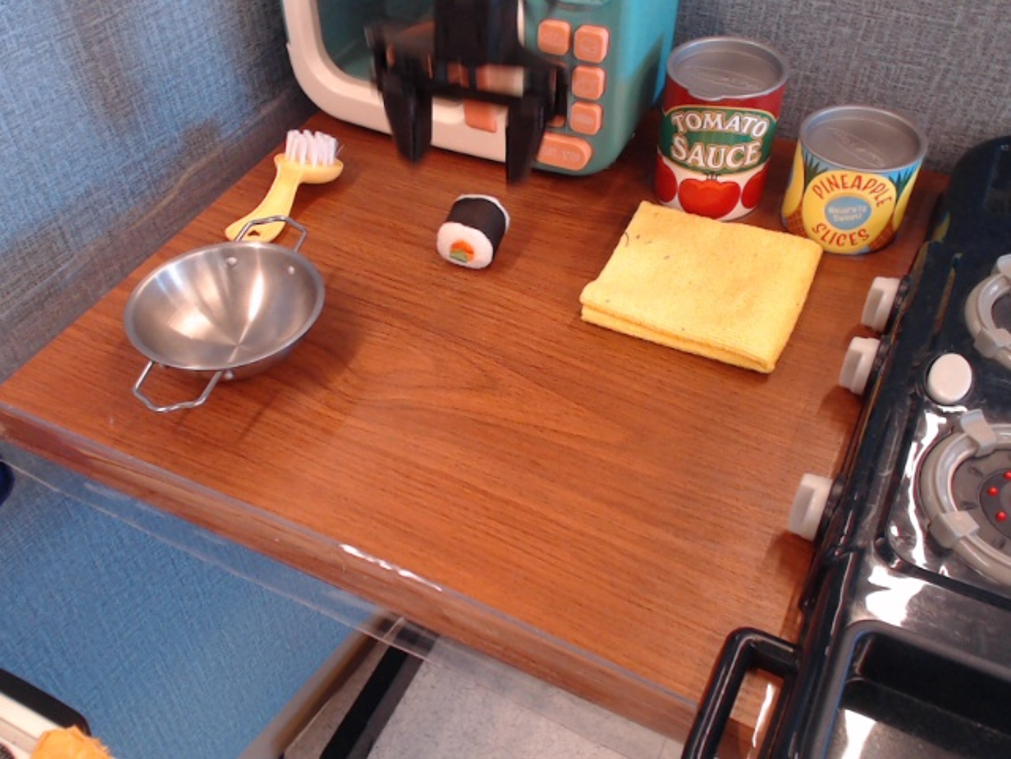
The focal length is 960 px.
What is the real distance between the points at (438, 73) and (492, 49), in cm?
4.0
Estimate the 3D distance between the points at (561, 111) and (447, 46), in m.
0.062
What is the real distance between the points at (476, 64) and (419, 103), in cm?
5.5
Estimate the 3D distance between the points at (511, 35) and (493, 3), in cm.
3.7
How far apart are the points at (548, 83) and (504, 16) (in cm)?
3.7
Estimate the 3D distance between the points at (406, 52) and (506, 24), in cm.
5.2
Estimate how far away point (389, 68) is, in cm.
47.0
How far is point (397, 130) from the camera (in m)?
0.488
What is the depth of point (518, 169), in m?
0.484
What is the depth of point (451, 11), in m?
0.435
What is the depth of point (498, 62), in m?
0.449
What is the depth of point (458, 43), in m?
0.446
